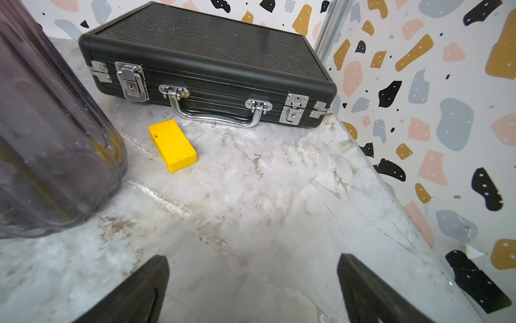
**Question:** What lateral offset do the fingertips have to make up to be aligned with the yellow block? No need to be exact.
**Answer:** left by 8 centimeters

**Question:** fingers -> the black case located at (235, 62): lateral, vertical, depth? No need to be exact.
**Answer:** left by 2 centimeters, up by 9 centimeters, forward by 18 centimeters

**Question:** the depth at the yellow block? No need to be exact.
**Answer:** about 19 centimeters

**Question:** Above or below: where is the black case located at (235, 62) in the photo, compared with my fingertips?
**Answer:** above

